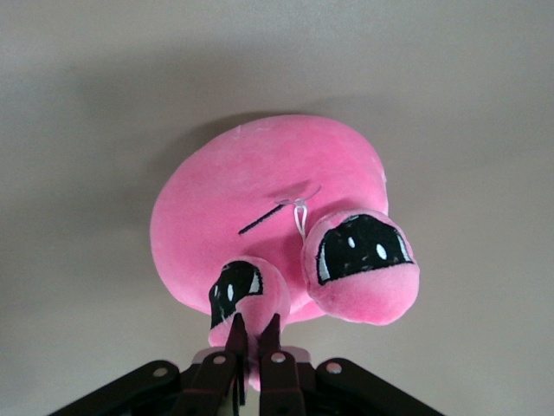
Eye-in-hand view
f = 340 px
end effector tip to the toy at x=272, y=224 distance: 68 mm
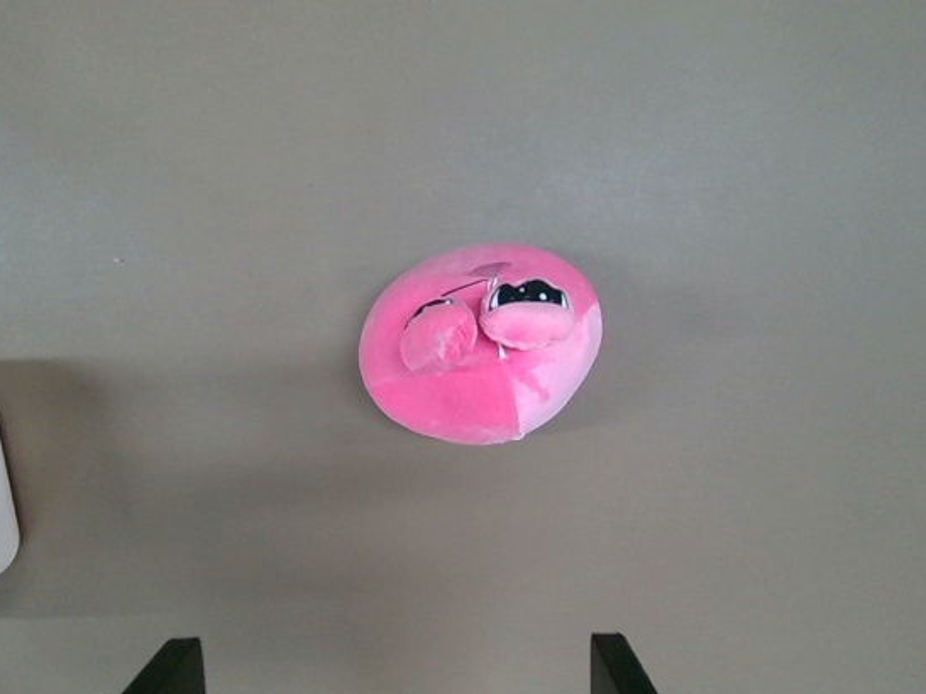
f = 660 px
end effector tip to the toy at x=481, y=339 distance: 281 mm
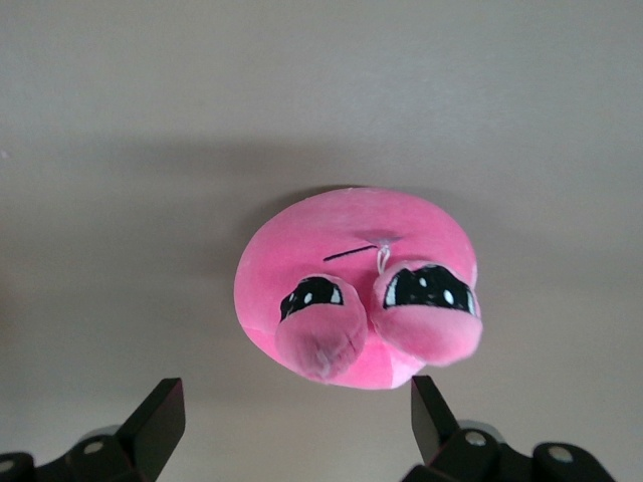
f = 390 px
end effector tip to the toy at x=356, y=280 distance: 75 mm
